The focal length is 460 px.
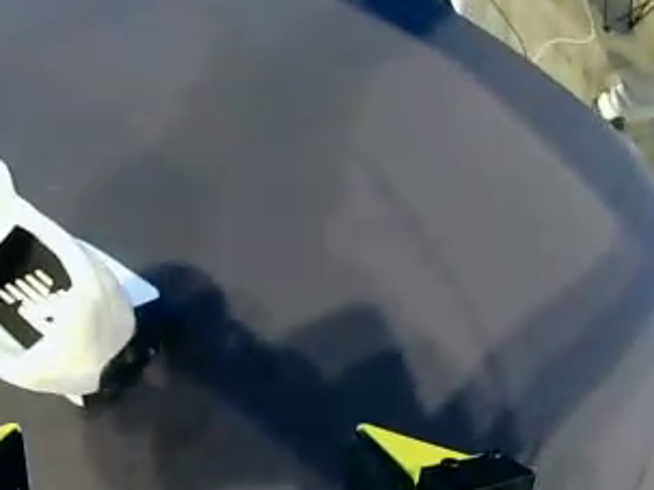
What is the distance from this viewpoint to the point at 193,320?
28.5 centimetres

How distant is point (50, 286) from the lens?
0.231 metres

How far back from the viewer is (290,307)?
0.304m

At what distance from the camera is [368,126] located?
34.8 centimetres

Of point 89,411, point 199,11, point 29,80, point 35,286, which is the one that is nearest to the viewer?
point 35,286

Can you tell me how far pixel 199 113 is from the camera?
1.035ft

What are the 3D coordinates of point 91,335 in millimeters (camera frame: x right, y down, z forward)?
(-110, 44, 193)

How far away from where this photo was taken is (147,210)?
0.957 ft

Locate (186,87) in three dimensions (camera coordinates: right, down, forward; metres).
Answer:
(-0.100, -0.120, 0.317)

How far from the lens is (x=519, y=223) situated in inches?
14.51

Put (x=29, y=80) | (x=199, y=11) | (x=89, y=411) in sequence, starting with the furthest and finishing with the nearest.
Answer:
(x=199, y=11) > (x=29, y=80) > (x=89, y=411)

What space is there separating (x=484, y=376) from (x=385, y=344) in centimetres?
9.2

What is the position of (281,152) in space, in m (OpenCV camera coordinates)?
(-0.031, -0.067, 0.325)

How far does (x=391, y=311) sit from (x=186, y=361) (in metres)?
0.146

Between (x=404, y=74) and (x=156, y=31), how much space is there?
8.19 inches

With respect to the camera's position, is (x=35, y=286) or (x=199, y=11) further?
(x=199, y=11)

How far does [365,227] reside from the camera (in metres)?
0.330

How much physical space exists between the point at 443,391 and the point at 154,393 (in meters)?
0.207

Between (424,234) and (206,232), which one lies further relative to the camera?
(424,234)

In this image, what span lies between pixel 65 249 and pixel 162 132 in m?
0.133

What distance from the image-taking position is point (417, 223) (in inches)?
13.45

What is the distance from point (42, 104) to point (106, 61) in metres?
0.062
